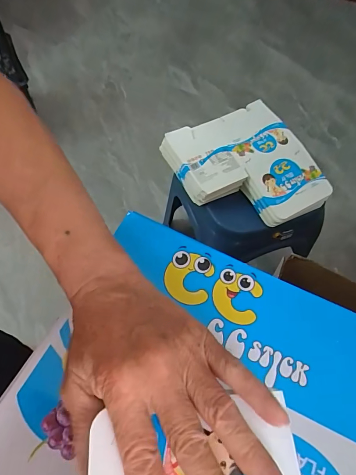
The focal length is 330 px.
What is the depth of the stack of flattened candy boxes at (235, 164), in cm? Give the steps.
Opposite edges: (160, 146), (331, 193)
True span ≈ 35.7 cm
Span in the image = √((331 - 160)² + (193 - 146)²) = 177 px
Depth = focal length · true span / span in the image = 330 · 35.7 / 177 = 66.6 cm
